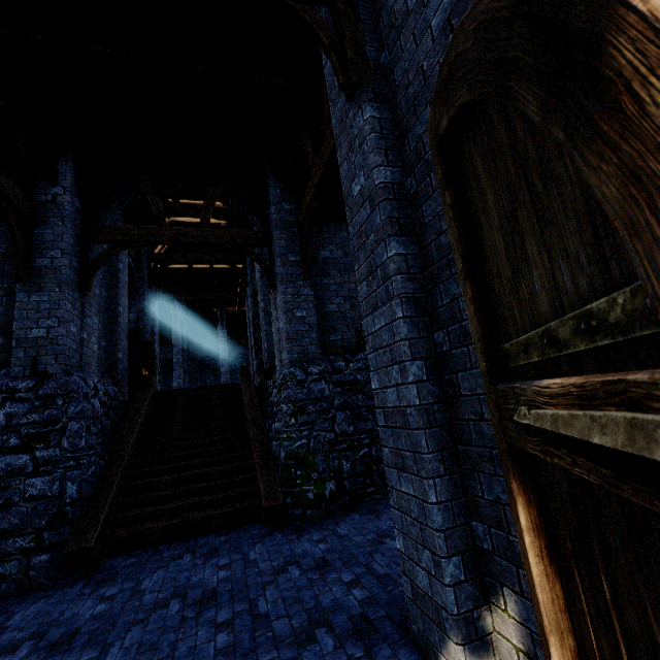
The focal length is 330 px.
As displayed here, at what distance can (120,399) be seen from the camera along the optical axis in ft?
30.1

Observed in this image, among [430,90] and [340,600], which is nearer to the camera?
[430,90]

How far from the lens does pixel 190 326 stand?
30.2 meters

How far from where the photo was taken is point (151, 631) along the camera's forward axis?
3.62 meters

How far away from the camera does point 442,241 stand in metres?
2.72

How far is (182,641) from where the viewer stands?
338cm

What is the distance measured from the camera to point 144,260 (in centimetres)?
1475

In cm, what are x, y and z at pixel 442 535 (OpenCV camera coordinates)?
(86, 157, 252)

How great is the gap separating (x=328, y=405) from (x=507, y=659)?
17.6 feet

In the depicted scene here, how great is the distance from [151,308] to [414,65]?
16.5 m

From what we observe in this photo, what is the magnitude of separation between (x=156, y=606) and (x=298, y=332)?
5.36 m

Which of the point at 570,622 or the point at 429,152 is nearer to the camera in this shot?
the point at 570,622

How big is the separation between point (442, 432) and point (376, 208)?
6.93 ft

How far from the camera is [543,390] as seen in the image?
0.88 meters

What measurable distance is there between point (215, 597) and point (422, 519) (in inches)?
125

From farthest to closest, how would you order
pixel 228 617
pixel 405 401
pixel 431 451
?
pixel 228 617 > pixel 405 401 > pixel 431 451

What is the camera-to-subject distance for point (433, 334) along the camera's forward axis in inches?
115

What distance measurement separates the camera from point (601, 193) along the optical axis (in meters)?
0.52

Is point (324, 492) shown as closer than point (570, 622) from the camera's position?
No

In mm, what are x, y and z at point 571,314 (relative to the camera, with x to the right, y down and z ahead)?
(573, -38, 781)

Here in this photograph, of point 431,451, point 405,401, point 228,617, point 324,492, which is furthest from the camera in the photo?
point 324,492

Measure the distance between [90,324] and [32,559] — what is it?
478 centimetres

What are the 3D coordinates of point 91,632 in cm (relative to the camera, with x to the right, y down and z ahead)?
(-271, 344, 375)
